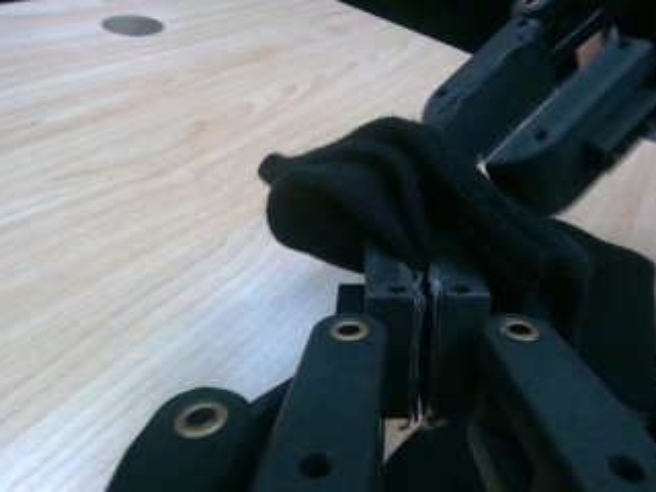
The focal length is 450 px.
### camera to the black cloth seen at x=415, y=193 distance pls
3.6 inches

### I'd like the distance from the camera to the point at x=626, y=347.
7.9 inches

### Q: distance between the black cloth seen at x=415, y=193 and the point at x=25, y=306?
7.0 inches

